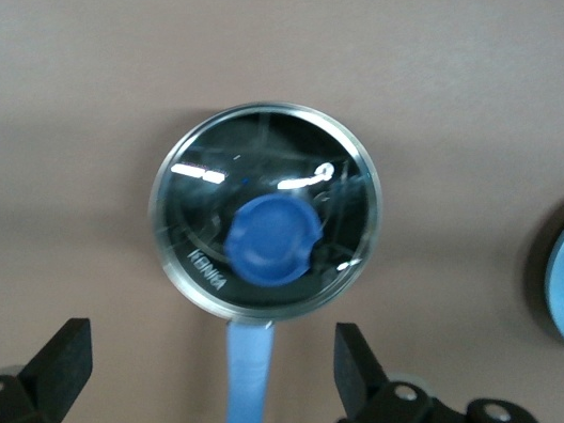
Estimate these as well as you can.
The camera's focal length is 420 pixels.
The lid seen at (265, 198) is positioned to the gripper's right.
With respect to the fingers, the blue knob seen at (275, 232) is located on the right.
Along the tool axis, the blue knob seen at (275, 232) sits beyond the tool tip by 10.2 cm.
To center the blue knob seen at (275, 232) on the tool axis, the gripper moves 3.3 cm right and 2.6 cm up.
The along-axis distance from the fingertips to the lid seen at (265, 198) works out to 9.9 cm.
